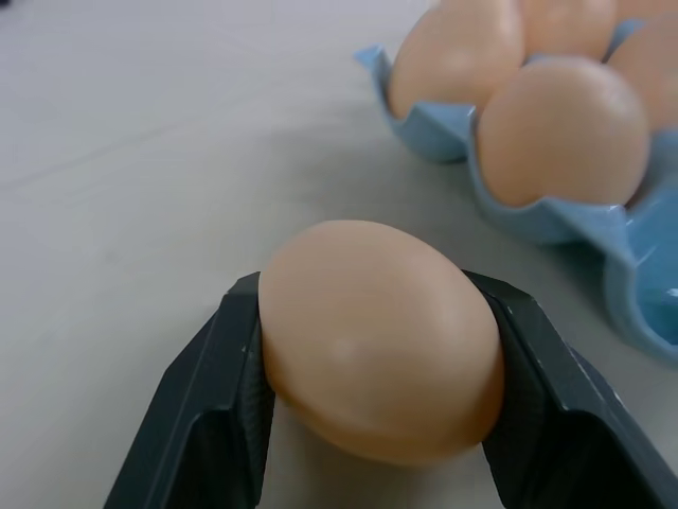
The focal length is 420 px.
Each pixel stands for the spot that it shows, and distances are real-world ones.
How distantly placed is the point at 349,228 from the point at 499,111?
0.05m

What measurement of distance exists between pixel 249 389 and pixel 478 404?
36 mm

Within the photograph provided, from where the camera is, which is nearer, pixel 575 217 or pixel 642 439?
pixel 642 439

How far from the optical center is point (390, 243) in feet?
0.26

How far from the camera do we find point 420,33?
129 millimetres

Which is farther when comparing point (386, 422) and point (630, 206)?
point (630, 206)

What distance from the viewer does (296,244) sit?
81 millimetres

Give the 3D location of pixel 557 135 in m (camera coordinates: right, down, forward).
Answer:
(0.049, -0.027, 0.093)

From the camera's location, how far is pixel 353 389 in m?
0.06

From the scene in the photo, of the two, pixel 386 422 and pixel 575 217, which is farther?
pixel 575 217

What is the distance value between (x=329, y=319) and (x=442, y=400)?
0.02 m

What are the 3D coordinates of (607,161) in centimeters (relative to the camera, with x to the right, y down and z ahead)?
(6.0, -2.1, 9.2)

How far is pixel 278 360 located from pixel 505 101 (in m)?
0.08

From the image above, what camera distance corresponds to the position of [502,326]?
0.07 meters

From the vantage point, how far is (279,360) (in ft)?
0.23

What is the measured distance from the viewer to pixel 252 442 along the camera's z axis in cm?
6.5

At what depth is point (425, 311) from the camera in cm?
6.8

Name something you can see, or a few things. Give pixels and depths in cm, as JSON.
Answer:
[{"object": "pale orange-tan egg", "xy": [382, 339], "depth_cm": 6.6}]
